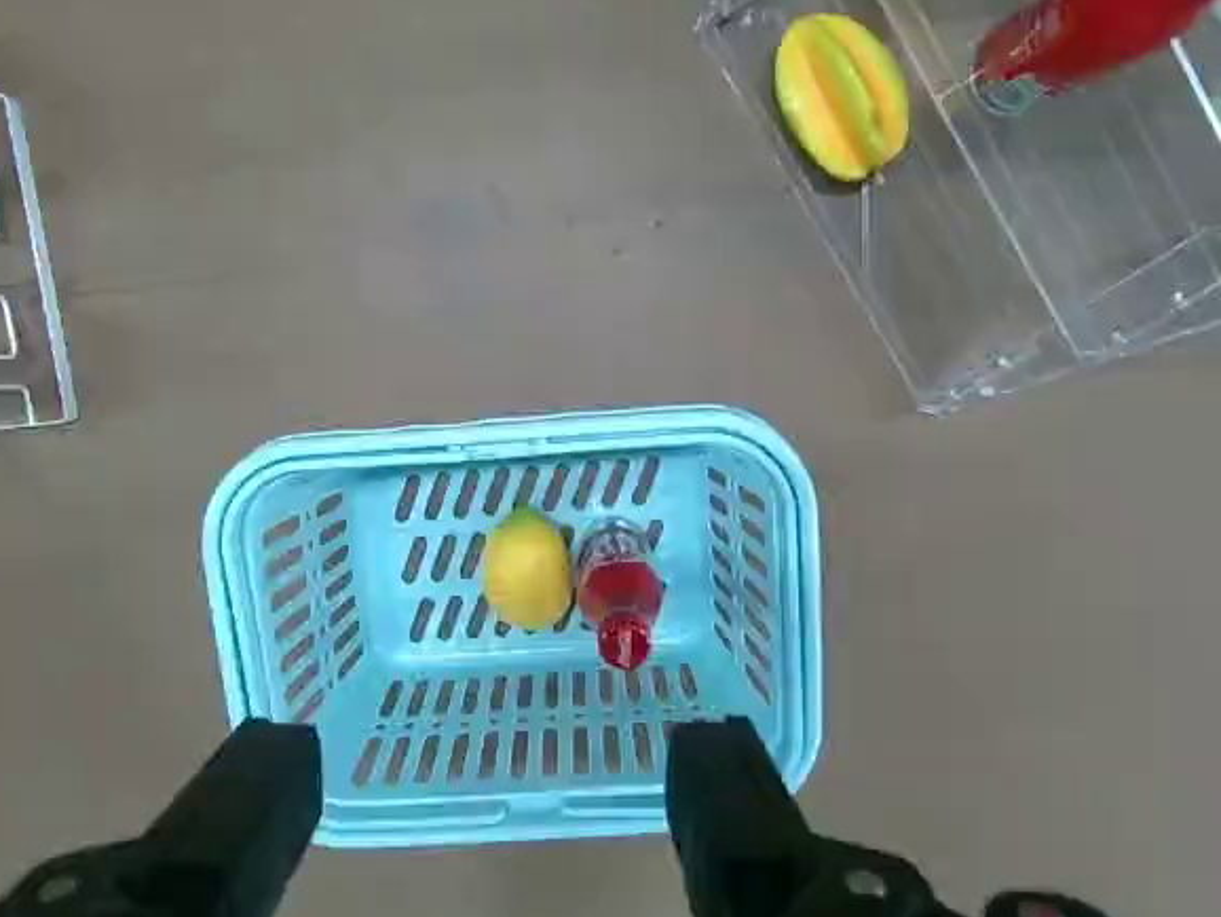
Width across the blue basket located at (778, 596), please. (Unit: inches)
12.7 inches.
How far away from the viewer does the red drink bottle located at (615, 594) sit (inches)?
18.1 inches.
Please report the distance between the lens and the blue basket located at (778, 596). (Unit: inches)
17.4 inches.
